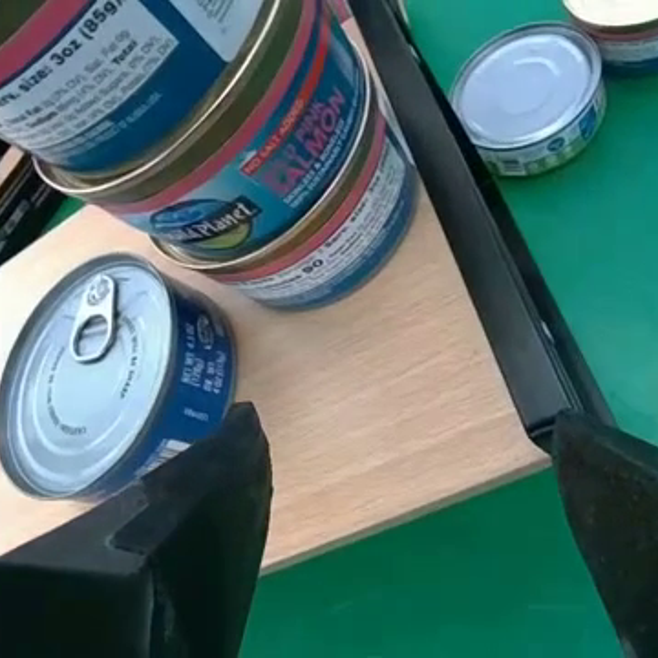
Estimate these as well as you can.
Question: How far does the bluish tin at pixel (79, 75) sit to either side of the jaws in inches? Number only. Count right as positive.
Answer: -2.4

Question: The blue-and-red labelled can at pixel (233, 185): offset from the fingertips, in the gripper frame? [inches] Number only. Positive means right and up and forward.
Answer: (-1.6, 1.5, 1.8)

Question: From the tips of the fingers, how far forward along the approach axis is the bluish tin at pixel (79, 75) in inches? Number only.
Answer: 0.8

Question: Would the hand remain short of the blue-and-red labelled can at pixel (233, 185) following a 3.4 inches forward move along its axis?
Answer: No.

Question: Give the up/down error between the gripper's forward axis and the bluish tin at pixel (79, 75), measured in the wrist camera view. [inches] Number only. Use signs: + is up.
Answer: 2.4

